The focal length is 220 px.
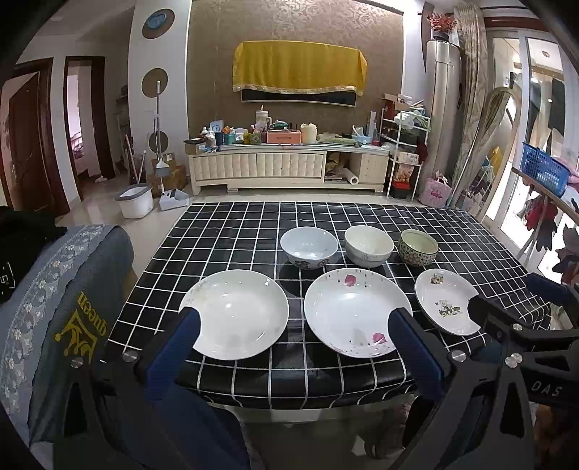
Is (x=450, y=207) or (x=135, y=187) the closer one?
(x=135, y=187)

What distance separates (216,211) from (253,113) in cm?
151.5

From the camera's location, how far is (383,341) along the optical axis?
304 millimetres

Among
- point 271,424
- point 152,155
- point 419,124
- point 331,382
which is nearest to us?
point 331,382

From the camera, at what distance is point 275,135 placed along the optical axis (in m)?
1.562

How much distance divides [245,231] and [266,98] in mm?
1607

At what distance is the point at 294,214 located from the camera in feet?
2.108

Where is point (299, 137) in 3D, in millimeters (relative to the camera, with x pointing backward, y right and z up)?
(-1592, 48, 815)

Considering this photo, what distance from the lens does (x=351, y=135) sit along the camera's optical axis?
1.727m

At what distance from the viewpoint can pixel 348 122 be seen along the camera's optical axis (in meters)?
1.813

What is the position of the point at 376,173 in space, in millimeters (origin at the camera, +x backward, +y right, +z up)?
(-1819, 750, 614)

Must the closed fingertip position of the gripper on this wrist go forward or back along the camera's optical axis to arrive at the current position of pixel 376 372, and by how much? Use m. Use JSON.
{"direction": "forward", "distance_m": 0.137}

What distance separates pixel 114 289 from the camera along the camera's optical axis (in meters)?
0.519

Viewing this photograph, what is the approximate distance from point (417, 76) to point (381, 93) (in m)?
0.500

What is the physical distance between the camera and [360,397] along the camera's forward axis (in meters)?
0.265

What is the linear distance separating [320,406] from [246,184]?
5.671ft

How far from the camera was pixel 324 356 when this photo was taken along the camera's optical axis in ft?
0.964

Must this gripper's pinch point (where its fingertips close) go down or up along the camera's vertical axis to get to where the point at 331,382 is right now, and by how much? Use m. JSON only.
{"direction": "down", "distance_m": 0.158}

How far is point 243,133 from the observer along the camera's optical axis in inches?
63.52

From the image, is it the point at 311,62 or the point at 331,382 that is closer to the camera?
the point at 331,382

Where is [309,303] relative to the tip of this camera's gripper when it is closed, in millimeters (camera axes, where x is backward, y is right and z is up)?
(-212, 26, -62)

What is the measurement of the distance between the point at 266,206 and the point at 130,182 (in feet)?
6.522

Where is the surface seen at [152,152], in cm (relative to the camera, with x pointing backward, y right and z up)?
(-177.0, -141.5, 90.1)

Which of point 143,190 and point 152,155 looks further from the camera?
point 152,155

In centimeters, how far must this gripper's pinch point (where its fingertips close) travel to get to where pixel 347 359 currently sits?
22.4

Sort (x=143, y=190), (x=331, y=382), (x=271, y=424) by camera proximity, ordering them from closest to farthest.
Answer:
(x=331, y=382) → (x=271, y=424) → (x=143, y=190)

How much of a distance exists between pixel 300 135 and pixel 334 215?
123.2cm
